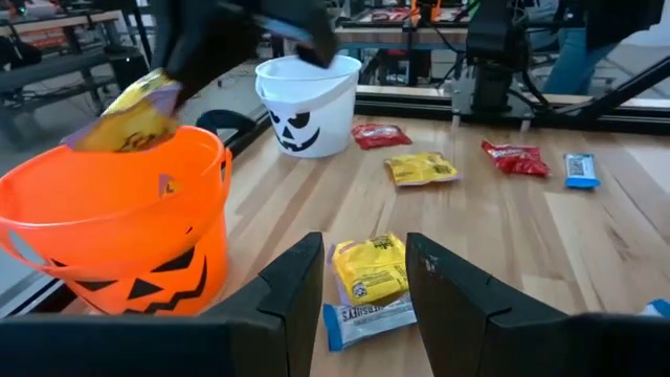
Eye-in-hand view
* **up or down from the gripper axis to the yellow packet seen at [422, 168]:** Down
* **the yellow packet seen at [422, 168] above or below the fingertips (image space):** Above
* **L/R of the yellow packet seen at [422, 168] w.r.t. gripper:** Right
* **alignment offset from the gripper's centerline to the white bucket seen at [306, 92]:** Left 0.05 m / up 0.03 m
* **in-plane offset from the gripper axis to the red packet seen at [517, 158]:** Right 0.22 m / down 0.05 m
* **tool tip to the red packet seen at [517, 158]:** 0.40 m
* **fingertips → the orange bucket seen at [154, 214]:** 0.15 m
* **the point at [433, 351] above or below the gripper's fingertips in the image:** Below
